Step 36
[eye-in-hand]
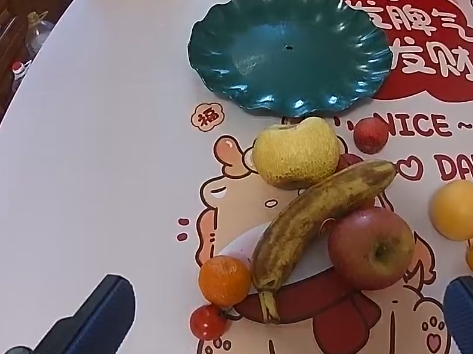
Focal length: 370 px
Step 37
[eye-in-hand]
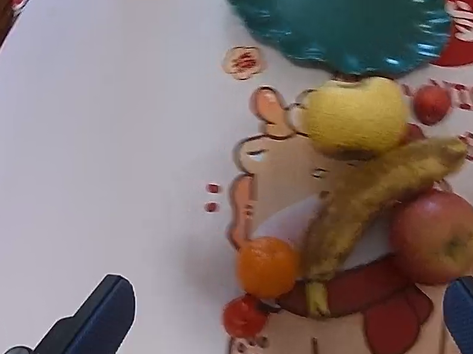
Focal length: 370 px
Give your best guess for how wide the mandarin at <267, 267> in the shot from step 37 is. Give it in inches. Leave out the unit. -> 1.5
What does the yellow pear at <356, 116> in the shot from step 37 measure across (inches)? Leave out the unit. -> 1.9
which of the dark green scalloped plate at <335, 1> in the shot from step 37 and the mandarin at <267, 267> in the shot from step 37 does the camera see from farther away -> dark green scalloped plate
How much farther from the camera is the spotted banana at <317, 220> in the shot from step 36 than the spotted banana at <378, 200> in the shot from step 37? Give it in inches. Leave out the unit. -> 1.9
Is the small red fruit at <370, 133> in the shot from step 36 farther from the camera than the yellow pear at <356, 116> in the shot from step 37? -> yes
